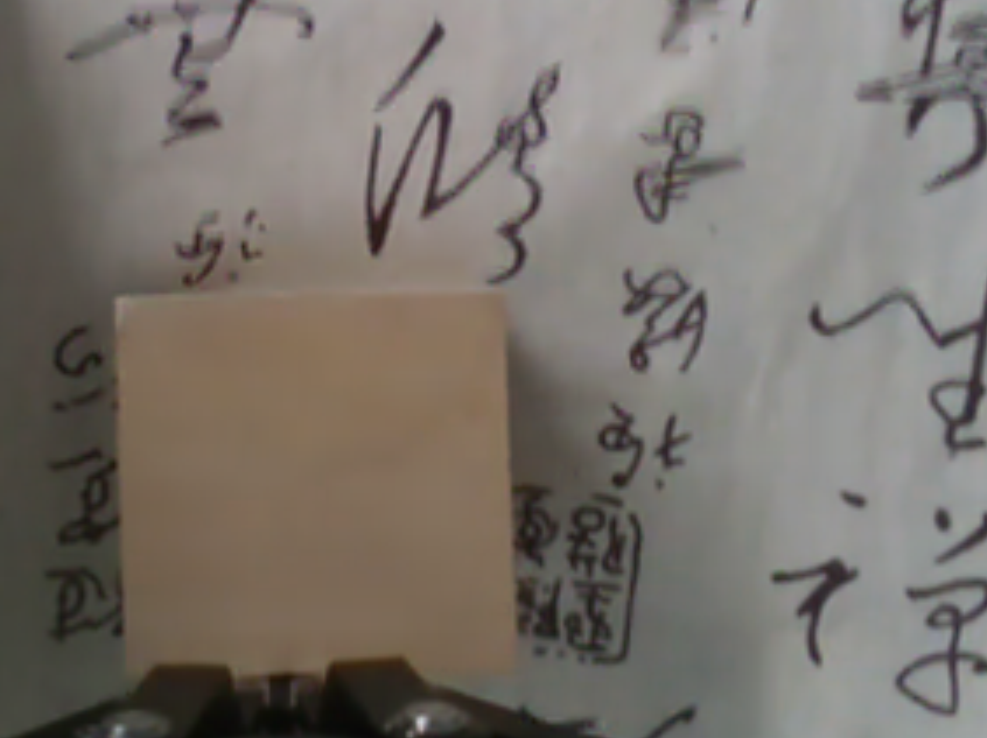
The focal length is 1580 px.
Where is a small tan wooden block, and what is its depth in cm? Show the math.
Position in the image: (309, 400)
Edge pixels: (119, 488), (508, 482)
Span in the image = √((508 − 119)² + (488 − 482)²) = 389 px
Real span ≈ 6.2 cm
Distance from the camera = focal length × real span / span in the image = 1580 × 6.2 / 389 = 25.2 cm
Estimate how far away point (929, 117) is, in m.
0.304
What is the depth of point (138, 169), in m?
0.308
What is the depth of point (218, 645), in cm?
24.9
